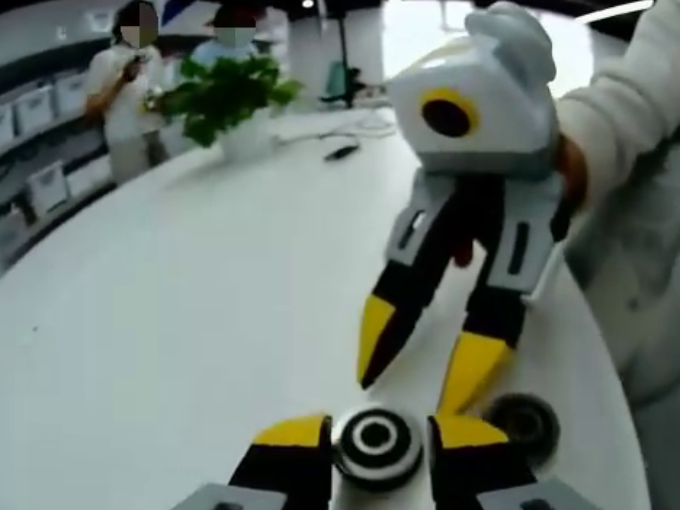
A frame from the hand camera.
**Question:** From where the camera stands, is the spot at pixel (416, 467) or the spot at pixel (307, 260) closer?
**Answer:** spot at pixel (416, 467)

**Question:** From where the camera stands, is the spot at pixel (458, 28) or the spot at pixel (613, 427) closer?
**Answer:** spot at pixel (613, 427)

**Question:** From where the camera stands, is the spot at pixel (220, 140) or the wheel @ (379, 446) closer?
**Answer:** wheel @ (379, 446)

